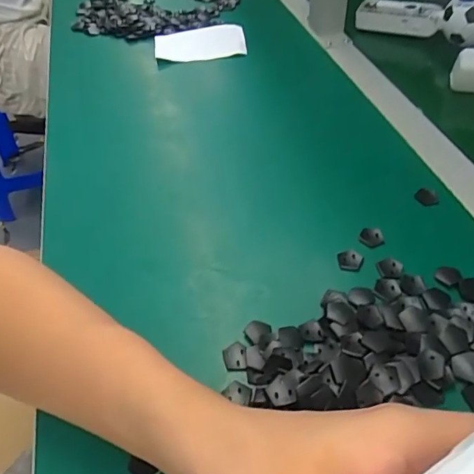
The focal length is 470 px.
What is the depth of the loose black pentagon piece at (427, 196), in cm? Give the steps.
Edge pixels: (414, 197), (437, 197)
True span ≈ 2.1 cm
Span in the image = 437 - 414 = 23 px
Depth = focal length * true span / span in the image = 470 * 2.1 / 23 = 42.9 cm
